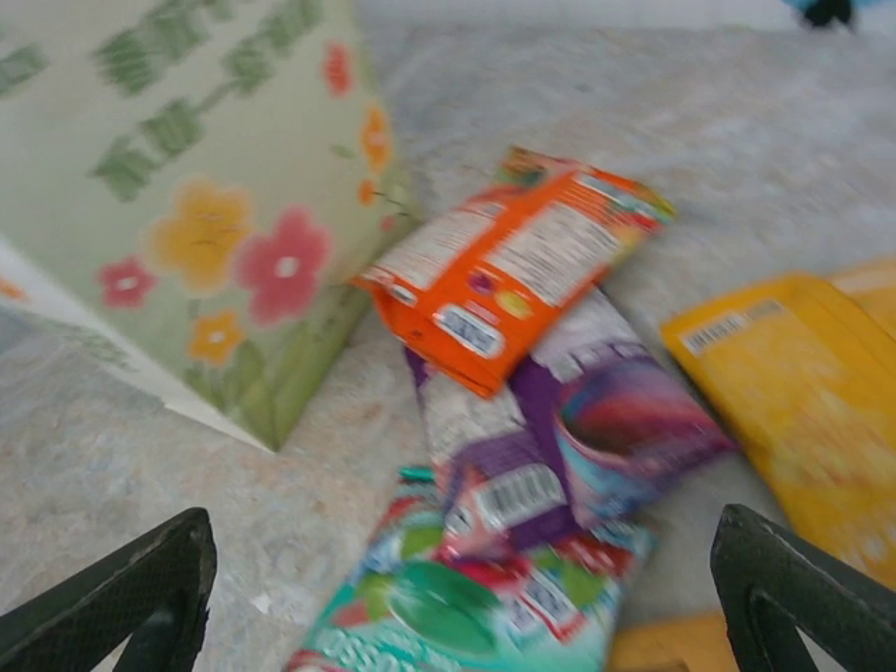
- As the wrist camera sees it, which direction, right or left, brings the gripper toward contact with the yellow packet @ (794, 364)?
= right
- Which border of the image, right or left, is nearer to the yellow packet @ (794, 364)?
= right
